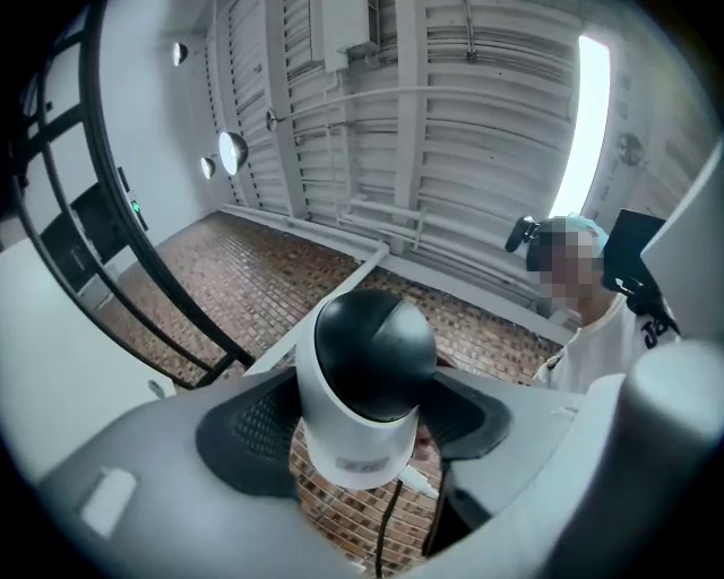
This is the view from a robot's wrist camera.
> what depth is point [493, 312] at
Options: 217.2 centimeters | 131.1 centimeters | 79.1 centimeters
131.1 centimeters
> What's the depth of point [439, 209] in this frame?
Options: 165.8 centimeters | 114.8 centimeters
165.8 centimeters
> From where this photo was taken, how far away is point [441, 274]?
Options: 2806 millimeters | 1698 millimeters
1698 millimeters
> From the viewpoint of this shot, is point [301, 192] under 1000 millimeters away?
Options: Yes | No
No
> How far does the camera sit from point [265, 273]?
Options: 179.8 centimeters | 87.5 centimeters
179.8 centimeters
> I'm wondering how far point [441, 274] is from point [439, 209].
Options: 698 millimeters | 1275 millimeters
698 millimeters
